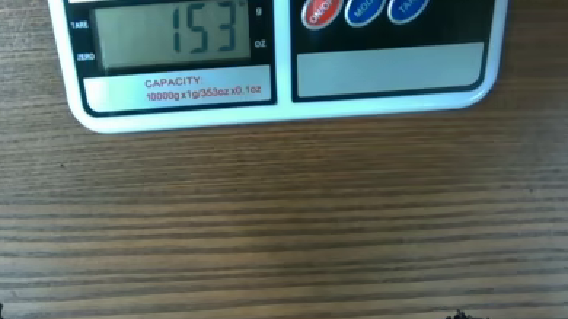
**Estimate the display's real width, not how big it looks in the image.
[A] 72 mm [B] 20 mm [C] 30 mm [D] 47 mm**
B

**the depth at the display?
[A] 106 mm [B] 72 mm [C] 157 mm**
C

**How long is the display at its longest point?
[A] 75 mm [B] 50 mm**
B

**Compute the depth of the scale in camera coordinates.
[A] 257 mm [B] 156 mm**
B

